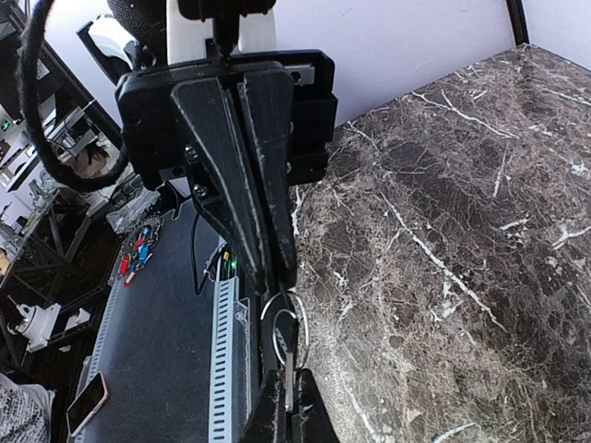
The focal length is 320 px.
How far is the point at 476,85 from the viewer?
52.2cm

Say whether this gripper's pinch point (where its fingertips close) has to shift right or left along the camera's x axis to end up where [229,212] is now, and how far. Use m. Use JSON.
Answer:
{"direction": "left", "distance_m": 0.018}

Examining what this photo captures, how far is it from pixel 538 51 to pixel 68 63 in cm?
107.6

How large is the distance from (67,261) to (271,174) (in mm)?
3729

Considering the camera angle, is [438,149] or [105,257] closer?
[438,149]

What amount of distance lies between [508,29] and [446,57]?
0.212 metres

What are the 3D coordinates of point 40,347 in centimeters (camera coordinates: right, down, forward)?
(-73.6, 37.4, 69.6)

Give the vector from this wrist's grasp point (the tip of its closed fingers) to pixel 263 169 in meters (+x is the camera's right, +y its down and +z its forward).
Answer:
(-0.008, -0.069, 0.005)

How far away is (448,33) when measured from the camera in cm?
58.2

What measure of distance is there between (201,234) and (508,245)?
56.1 centimetres

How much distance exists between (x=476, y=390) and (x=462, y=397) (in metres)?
0.016

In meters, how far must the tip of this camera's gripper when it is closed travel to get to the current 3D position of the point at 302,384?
0.015

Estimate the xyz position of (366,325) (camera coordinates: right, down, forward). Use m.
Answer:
(0.092, 0.119, 0.346)

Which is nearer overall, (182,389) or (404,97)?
(182,389)

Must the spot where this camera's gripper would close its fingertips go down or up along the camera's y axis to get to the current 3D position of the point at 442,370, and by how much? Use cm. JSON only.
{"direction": "down", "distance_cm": 9.5}

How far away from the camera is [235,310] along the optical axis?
1.518ft

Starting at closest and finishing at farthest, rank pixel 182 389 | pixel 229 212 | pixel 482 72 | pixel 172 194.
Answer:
pixel 229 212 < pixel 182 389 < pixel 482 72 < pixel 172 194

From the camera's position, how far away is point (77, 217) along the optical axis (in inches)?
137.07

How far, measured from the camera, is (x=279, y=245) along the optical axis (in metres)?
0.091

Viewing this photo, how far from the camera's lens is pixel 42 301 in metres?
2.444

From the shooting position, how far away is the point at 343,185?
1.749 ft

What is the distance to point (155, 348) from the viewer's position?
1.618ft

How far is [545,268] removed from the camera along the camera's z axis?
26.3cm

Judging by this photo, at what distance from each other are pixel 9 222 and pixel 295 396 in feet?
12.752

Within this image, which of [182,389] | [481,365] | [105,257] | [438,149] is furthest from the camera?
[105,257]

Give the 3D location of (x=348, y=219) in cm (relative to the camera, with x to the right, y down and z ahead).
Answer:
(9.4, -0.5, 47.3)

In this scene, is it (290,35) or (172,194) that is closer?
(290,35)
